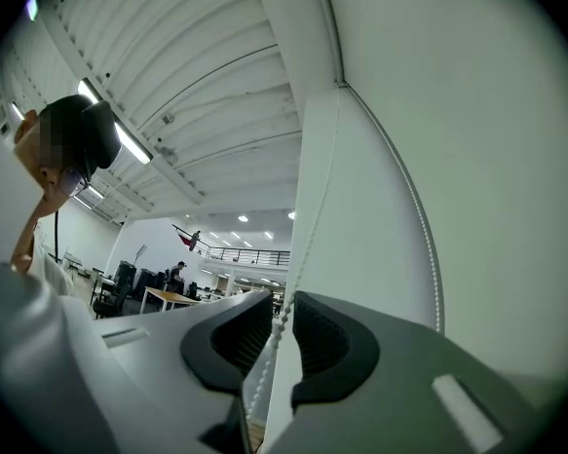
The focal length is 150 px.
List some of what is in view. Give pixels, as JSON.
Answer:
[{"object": "chain", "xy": [284, 316]}]

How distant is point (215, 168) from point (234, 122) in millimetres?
671

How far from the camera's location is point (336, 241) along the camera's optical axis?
0.693ft

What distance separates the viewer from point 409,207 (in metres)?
0.189

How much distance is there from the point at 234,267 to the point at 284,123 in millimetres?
4142

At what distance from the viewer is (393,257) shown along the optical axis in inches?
6.78

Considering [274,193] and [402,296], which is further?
[274,193]

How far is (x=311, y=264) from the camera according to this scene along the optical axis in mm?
209

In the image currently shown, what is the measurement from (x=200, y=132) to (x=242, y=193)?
2.939ft

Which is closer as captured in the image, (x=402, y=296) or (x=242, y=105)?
(x=402, y=296)

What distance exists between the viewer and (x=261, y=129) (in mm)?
1137

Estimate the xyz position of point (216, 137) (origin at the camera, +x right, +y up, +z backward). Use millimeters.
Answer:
(-664, 869, -1239)

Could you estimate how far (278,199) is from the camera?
170.4cm

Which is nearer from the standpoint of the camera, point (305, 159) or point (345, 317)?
point (345, 317)

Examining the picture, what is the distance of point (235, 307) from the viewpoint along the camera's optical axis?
0.245 feet

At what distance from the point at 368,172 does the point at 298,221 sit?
16.4cm

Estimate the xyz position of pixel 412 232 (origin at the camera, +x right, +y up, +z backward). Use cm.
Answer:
(18.6, -0.9, -17.3)

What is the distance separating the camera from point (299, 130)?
1105 millimetres
